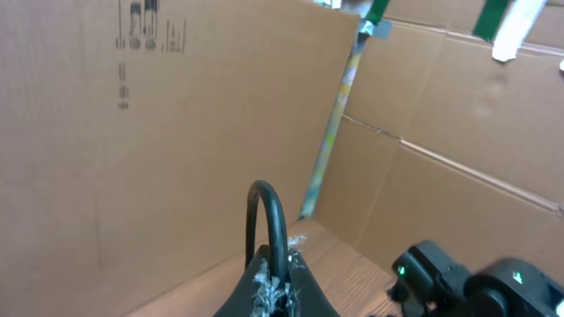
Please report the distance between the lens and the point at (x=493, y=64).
about 67.3cm
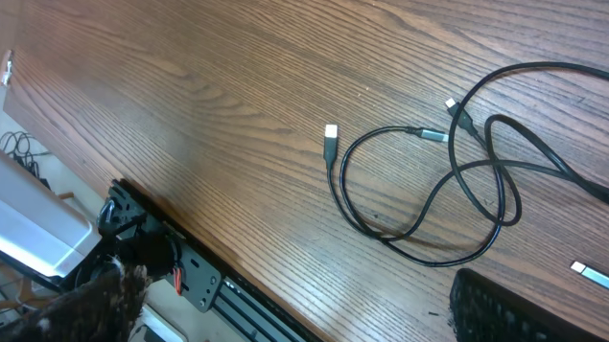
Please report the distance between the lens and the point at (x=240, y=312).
about 39.6cm
